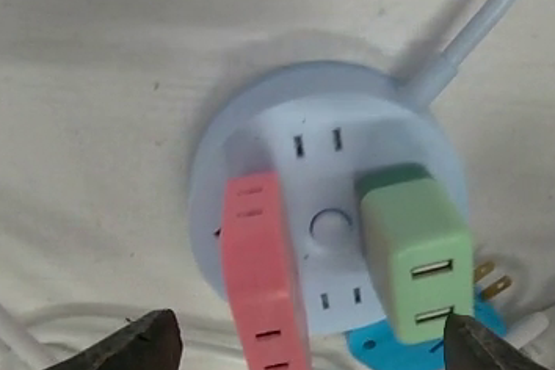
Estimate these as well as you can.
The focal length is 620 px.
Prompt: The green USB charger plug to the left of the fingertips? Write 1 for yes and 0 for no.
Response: 0

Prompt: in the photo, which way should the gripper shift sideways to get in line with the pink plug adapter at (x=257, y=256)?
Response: Left.

